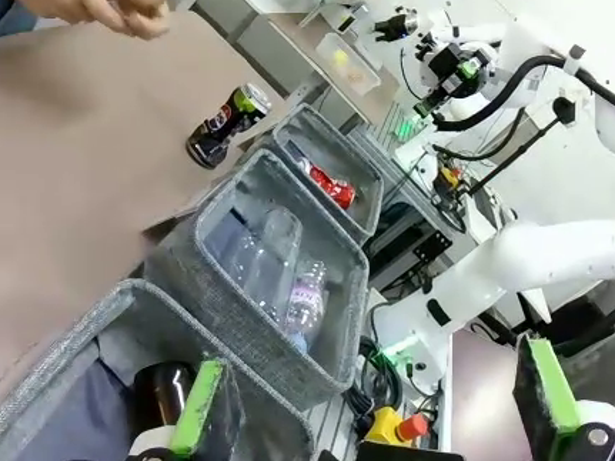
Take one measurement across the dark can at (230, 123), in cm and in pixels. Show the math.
Physical span ≈ 13.6 cm
Edges: (195, 159), (263, 91)
Span in pixels = sqrt((263 - 195)^2 + (159 - 91)^2) = 96 px
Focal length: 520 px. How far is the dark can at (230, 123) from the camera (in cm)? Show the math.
Distance from the camera = focal length * physical span / span in pixels = 520 * 13.6 / 96 = 73.7 cm
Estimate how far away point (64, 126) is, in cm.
57.1
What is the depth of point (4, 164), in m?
0.470
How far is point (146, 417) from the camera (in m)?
0.390
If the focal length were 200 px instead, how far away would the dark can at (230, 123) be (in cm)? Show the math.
Distance from the camera = focal length * physical span / span in pixels = 200 * 13.6 / 96 = 28.3 cm
